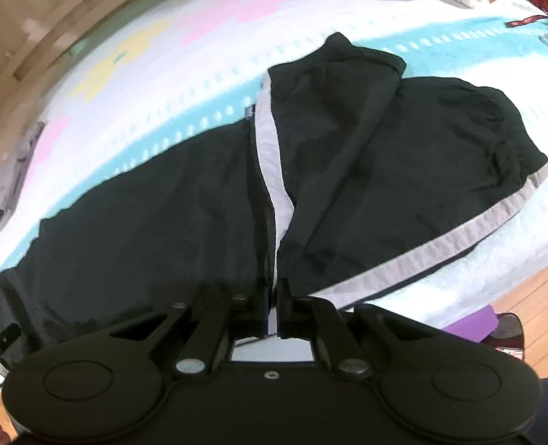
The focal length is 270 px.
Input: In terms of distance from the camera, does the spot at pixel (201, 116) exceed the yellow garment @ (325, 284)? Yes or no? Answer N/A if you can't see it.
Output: N/A
Input: Locate the pants with one point. Answer N/A if you can't see it.
Output: (140, 208)
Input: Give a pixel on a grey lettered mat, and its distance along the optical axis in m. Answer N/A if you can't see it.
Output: N/A
Input: What is the distance between the spot at pixel (179, 40) and the spot at pixel (418, 68), measured point to point? A rough figure will do. Reply in plain English.
Output: The direct distance between the spot at pixel (179, 40) and the spot at pixel (418, 68) works out to 0.45 m.
